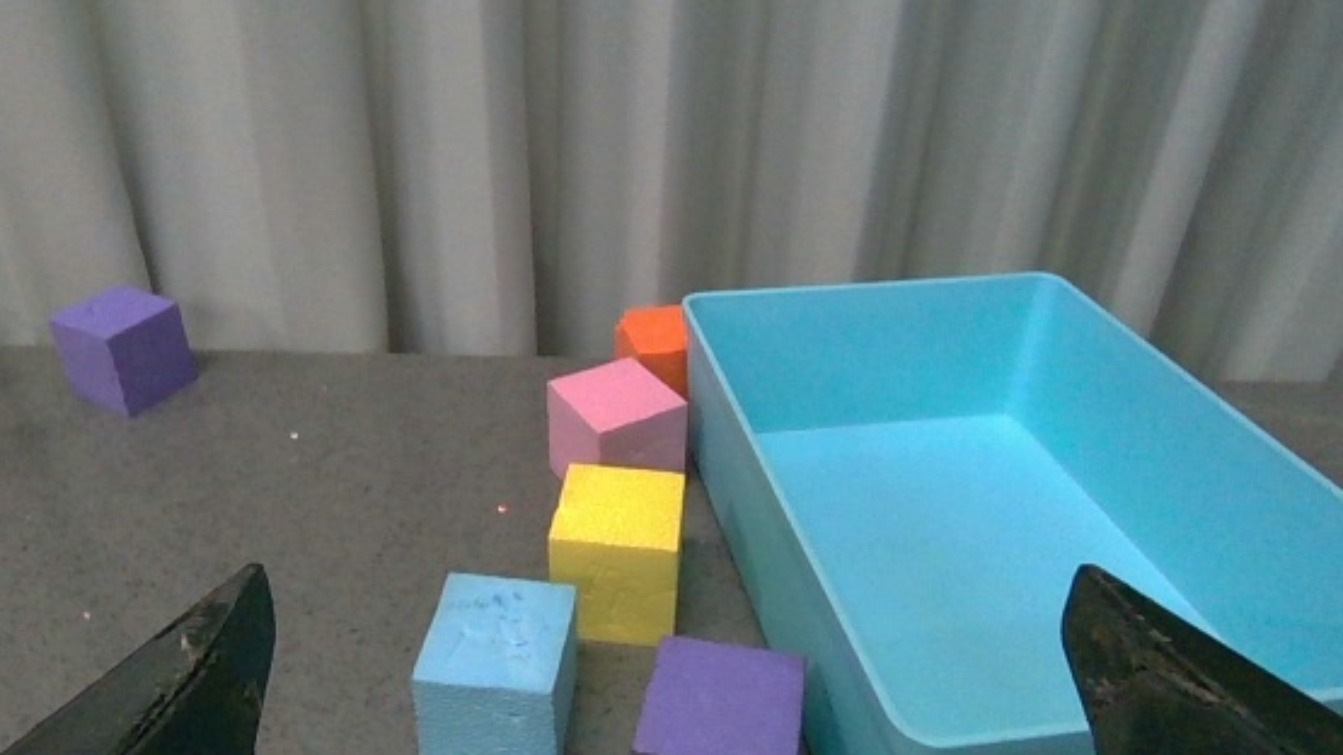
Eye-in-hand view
Planning a pinch grasp on the yellow block: how wide is it?
A: 3.9 cm B: 6.1 cm
B

Estimate how far from the lens the yellow block is.
A: 43.2 cm B: 23.6 cm
A

What is the direct line distance between the turquoise bin located at (x=860, y=751) and the yellow block located at (x=618, y=550)?
A: 28.1 cm B: 13.4 cm C: 123.2 cm D: 58.8 cm
B

